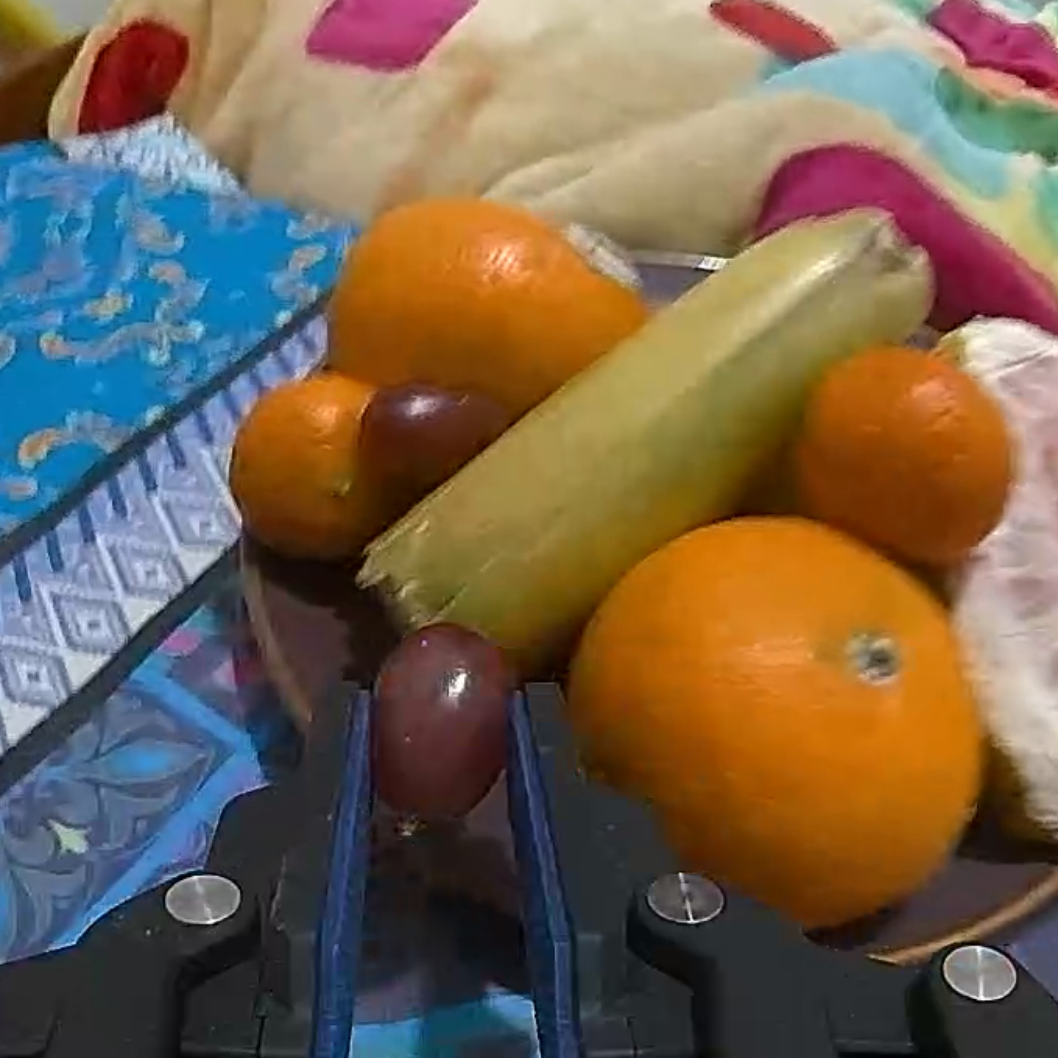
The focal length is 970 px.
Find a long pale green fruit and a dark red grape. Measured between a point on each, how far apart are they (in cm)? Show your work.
Long pale green fruit: at (650, 444), depth ≈ 14.7 cm
Dark red grape: at (433, 719), depth ≈ 11.6 cm
Offset across the image ≈ 4.8 cm
Depth offset = 14.7 − 11.6 = 3.1 cm
Straight-line distance = √(offset across the image² + depth offset²) = √(4.8² + 3.1²) = 5.7 cm
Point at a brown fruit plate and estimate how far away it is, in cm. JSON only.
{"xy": [320, 628], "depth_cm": 16.9}
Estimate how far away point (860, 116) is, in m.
0.373
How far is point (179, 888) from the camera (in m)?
0.077
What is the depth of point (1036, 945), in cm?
13.1
